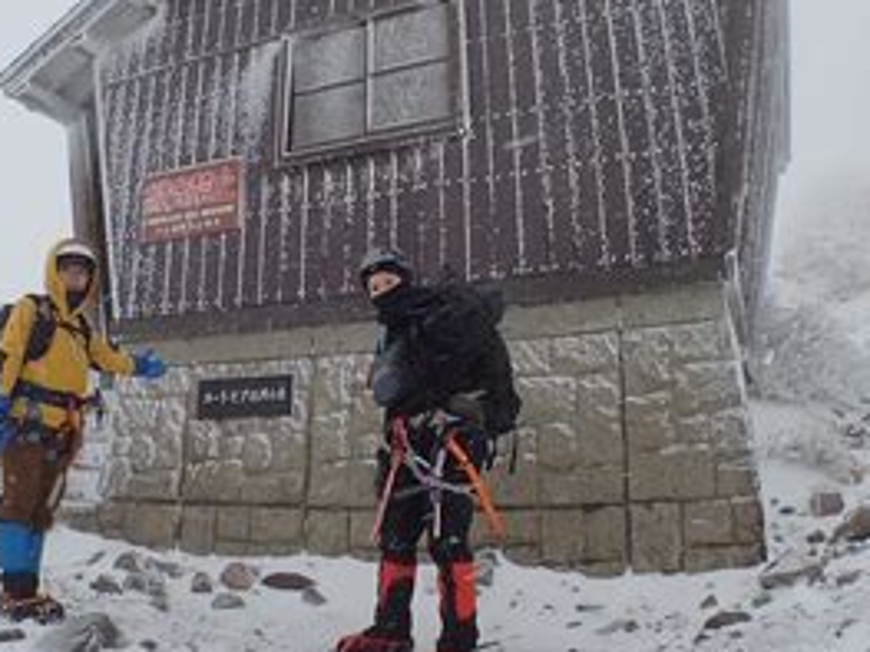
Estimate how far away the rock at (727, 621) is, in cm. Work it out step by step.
Edges: (702, 626), (751, 615)
Physical size ≈ 28.0 cm
Size in the image = √((751 - 702)² + (626 - 615)²) = 50 px
Focal length ≈ 1000 px
Distance = focal length · physical size / size in the image = 1000 · 28.0 / 50 = 560.0 cm
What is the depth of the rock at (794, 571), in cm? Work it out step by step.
Edges: (758, 581), (823, 564)
Physical size ≈ 40.6 cm
Size in the image = √((823 - 758)² + (581 - 564)²) = 67 px
Distance = focal length · physical size / size in the image = 1000 · 40.6 / 67 = 606.0 cm
